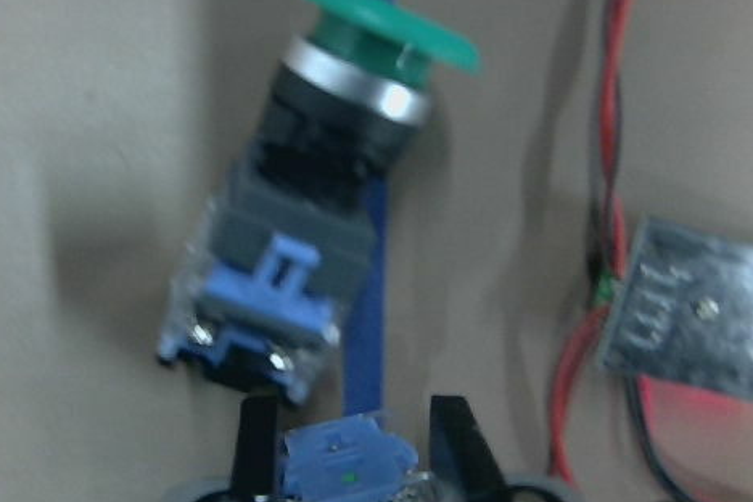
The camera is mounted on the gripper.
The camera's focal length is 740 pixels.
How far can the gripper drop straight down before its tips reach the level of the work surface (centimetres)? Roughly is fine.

2 cm.

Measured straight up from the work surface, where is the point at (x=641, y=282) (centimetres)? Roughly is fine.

2 cm.

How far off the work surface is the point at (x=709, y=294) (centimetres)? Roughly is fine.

2 cm.

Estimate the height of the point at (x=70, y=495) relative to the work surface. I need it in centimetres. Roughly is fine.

0 cm.

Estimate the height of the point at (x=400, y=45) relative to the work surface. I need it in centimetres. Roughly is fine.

3 cm.

